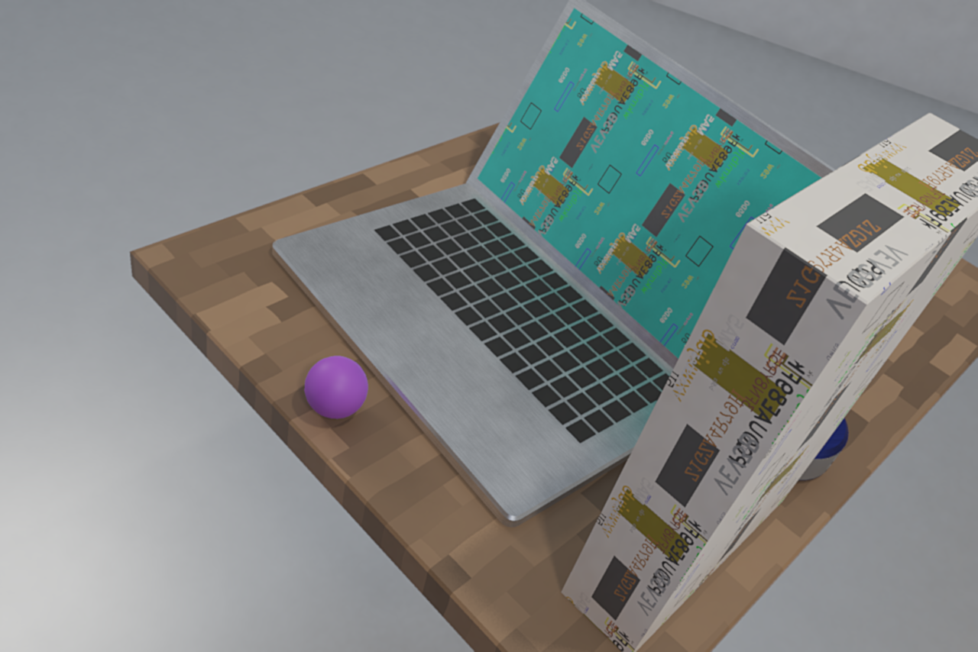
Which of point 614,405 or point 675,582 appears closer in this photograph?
point 675,582

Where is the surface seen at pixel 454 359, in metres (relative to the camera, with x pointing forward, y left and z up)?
(0.664, 0.026, -0.025)

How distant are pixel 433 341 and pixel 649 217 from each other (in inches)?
7.99

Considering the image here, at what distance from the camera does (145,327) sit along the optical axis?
5.268ft

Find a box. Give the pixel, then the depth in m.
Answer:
[776,369], 0.374 m

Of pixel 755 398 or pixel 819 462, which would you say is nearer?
pixel 755 398

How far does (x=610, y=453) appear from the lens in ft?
2.064

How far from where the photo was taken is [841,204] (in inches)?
15.02

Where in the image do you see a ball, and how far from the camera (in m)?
[336, 387], 0.588 m

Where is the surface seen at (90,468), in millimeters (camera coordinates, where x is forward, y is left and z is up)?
(1378, 619, -221)

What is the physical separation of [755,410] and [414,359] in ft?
1.040

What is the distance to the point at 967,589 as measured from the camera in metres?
1.557

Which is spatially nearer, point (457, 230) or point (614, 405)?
point (614, 405)

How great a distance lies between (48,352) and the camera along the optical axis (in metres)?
1.522

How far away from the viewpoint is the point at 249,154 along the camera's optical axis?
204.5 centimetres

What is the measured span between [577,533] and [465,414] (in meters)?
0.113

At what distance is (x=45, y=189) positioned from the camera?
1.818m

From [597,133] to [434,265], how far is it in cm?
17.6

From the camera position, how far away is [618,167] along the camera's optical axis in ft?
2.406
